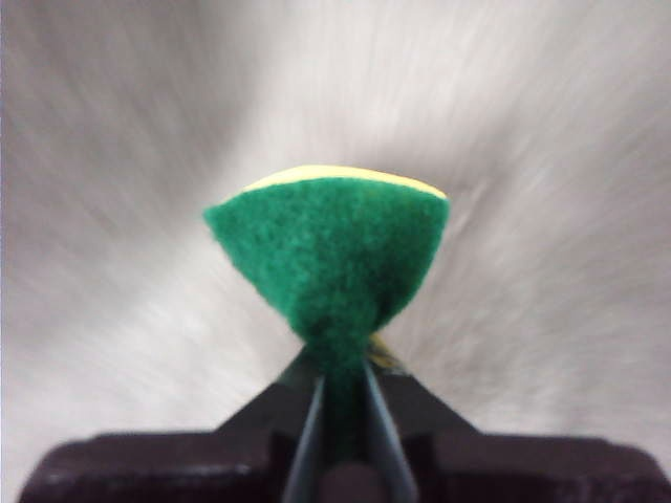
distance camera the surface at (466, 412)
It's 11.4 centimeters away.
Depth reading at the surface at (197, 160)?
Somewhere near 19.1 centimeters.
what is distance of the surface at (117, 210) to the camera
Somewhere near 19.3 centimeters.
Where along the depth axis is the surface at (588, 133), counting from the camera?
About 17.5 centimeters.
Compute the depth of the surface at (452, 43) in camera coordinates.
Maybe 18.2 centimeters.
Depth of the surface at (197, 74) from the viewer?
19.2 centimeters or so.
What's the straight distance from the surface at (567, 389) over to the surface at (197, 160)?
Straight line: 16.5 centimeters.
